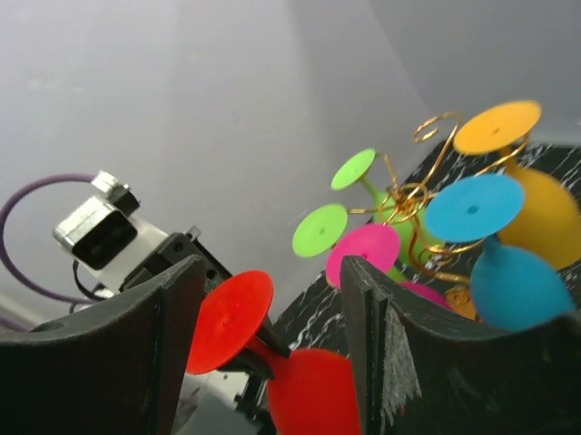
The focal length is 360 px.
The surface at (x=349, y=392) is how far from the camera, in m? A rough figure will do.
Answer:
0.24 metres.
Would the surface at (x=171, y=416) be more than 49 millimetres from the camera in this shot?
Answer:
Yes
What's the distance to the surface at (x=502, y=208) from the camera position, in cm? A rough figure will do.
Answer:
It's roughly 26 centimetres from the lens.
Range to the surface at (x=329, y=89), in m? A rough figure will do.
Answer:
Approximately 0.85 metres.
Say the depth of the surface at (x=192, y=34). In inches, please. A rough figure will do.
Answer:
I'd say 28 inches.
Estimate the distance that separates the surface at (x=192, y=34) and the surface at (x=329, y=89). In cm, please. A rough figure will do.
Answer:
About 33 centimetres, straight-line.
